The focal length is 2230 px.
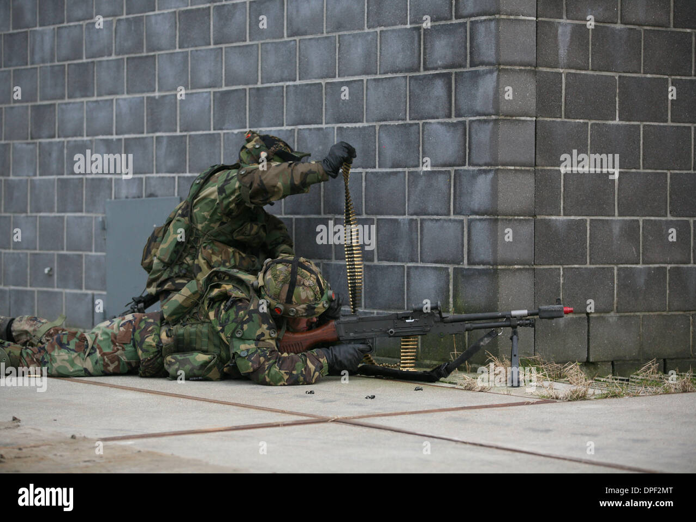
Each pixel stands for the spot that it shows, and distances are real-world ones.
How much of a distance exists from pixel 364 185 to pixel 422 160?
789mm

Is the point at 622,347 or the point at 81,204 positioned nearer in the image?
the point at 622,347

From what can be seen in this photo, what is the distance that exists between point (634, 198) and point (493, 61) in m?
1.82

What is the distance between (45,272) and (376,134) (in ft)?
20.7

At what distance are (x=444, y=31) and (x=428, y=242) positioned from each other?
157 centimetres

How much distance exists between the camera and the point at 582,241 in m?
16.6

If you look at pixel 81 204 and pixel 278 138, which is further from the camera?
pixel 81 204

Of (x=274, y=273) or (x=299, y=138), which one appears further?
(x=299, y=138)

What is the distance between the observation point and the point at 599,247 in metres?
16.7

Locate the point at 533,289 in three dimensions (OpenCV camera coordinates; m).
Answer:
(1.35, 0.21, 16.25)

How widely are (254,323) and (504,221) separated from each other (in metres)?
2.33

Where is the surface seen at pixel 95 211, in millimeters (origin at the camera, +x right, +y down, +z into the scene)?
(-2426, -475, 21497)

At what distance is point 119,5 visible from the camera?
21.2 meters

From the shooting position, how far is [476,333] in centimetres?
1625

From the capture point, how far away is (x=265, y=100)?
1869cm

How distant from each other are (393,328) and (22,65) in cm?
912

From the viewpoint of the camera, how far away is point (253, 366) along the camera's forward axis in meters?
14.7

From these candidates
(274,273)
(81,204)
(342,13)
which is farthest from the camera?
(81,204)

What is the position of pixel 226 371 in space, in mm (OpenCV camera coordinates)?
(-840, 763, 15429)

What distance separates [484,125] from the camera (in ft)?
52.6

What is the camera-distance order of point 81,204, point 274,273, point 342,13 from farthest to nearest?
1. point 81,204
2. point 342,13
3. point 274,273

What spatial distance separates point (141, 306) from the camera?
56.9ft

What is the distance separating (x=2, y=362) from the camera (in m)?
16.4
